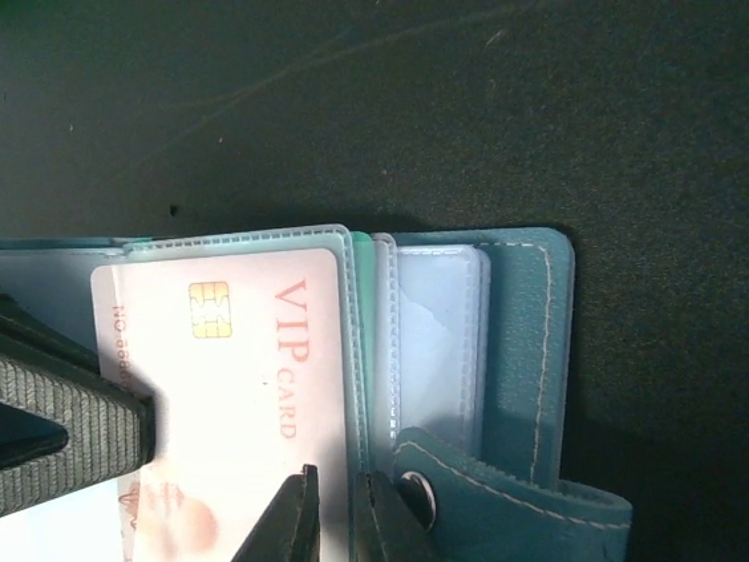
Query: Is the white credit card at (x=237, y=400) left or right of the fingertips from this viewpoint?
Result: Left
Query: What lateral direction should the gripper take to retreat from the open card holder at (x=521, y=346)?
Result: Left
Query: For the gripper to reach the white credit card at (x=237, y=400), is the correct image-space direction down or up?
Result: Up
